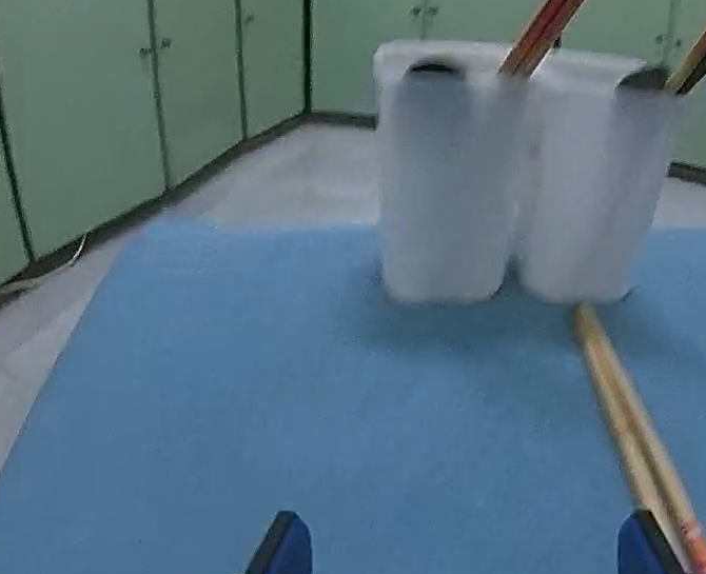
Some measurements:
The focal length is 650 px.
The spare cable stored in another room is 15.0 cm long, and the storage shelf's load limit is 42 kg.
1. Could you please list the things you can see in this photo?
I can see a white two-part holder with sticks in it, more wooden sticks lying in front of it, a blue covering, pale green cabinets and two gripper fingertips.
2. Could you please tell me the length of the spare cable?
The spare cable is 15.0 cm long.
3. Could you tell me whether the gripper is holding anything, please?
The gripper's fingers are apart and nothing appears to be held between them.
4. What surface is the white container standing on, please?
A flat blue surface
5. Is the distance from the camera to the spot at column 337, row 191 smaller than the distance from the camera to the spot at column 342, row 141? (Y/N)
Y
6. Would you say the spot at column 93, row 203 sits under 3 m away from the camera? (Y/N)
Y
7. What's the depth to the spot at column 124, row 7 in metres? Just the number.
1.48
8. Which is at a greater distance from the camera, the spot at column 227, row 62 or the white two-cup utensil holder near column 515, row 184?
spot at column 227, row 62
